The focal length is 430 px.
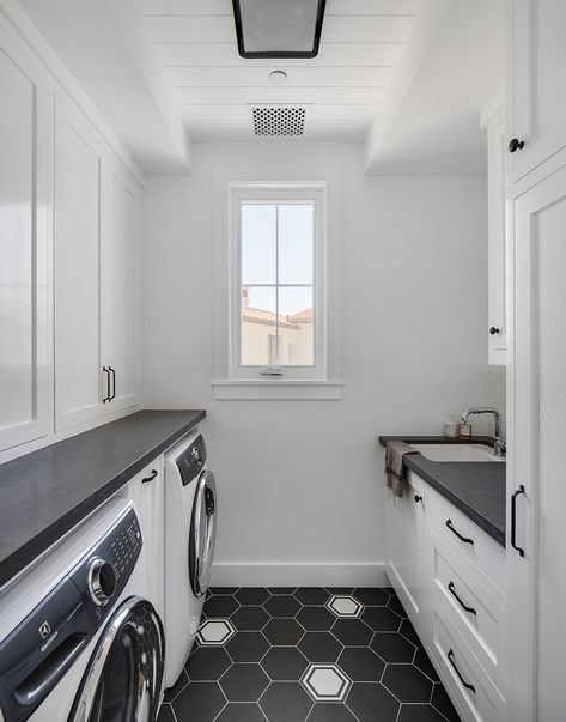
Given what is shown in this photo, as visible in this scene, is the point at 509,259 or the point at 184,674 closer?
the point at 509,259

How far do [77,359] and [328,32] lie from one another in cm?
154

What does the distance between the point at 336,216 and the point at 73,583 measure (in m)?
2.07

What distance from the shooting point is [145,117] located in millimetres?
1789

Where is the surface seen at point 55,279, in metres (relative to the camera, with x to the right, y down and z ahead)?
(-0.78, -0.28, 1.46)

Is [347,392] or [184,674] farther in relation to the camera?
[347,392]

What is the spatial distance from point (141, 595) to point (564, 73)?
1.46 meters

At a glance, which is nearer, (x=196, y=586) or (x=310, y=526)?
(x=196, y=586)

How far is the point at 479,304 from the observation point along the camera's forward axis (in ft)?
7.66

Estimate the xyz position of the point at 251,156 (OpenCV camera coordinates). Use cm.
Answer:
(-17, -112, 234)

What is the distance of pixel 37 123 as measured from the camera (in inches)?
52.0

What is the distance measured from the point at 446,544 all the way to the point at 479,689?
0.40 m

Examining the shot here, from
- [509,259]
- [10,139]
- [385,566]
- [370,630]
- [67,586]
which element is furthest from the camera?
[385,566]

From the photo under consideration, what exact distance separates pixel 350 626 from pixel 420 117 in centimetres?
228

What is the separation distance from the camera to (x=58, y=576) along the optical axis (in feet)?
2.42

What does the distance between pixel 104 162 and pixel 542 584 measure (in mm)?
2097

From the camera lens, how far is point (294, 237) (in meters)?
2.45

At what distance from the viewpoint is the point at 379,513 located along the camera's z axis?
2.36m

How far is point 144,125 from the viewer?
6.04ft

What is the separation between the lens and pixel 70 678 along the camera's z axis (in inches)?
27.6

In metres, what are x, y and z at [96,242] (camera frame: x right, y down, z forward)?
(-0.78, -0.50, 1.79)

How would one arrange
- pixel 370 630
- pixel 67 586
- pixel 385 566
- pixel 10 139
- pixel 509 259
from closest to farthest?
pixel 67 586 → pixel 509 259 → pixel 10 139 → pixel 370 630 → pixel 385 566

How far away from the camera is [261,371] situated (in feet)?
7.93
